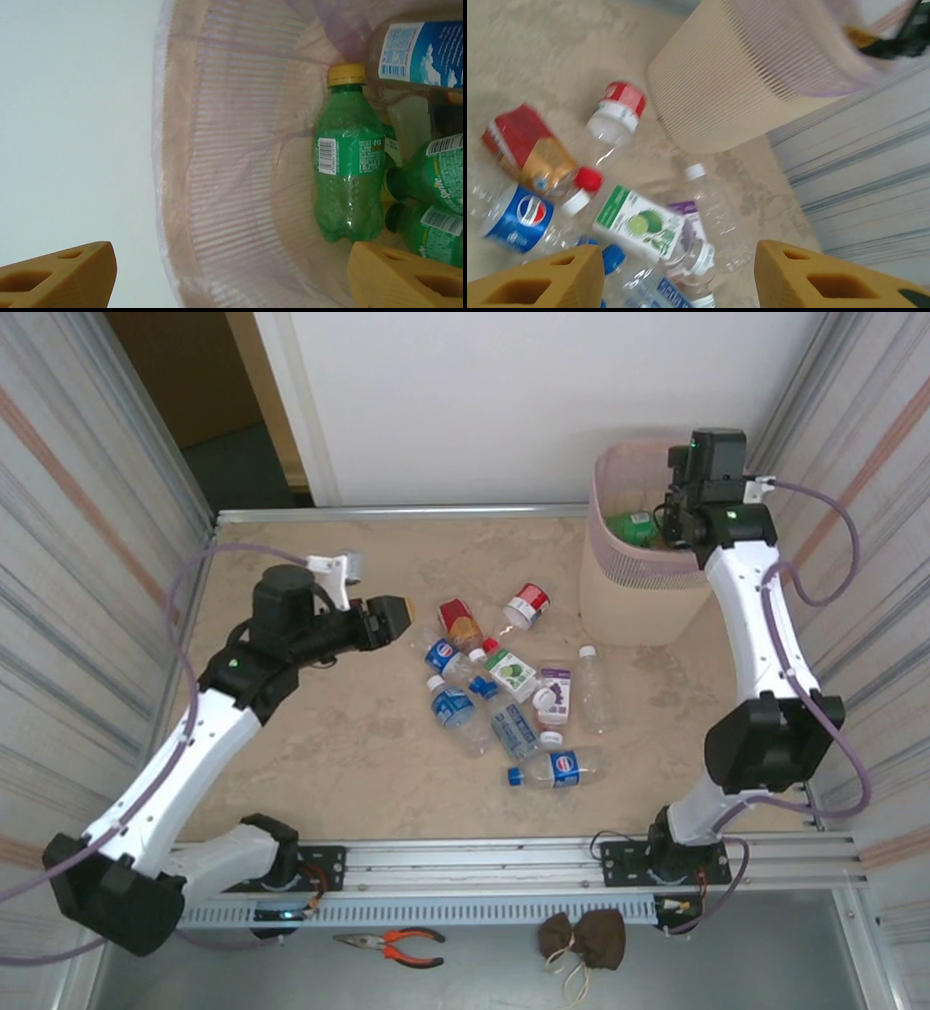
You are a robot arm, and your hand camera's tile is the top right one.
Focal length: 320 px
Right or left: which way to slide the gripper toward the blue label @ [526, 215]?
To bring the tool in line with the blue label @ [526, 215], nudge it left.
Distance from the jaw tips to the blue label @ [526, 215] along the approach axis?
For the fingertips to be even with the blue label @ [526, 215], the arm must advance 159 mm.
